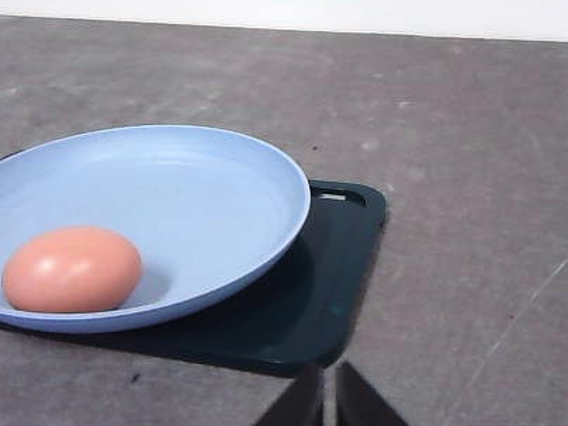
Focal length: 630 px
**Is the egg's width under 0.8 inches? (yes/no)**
No

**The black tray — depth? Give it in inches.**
Its depth is about 12.0 inches.

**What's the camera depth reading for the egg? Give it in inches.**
Roughly 11.0 inches from the viewpoint.

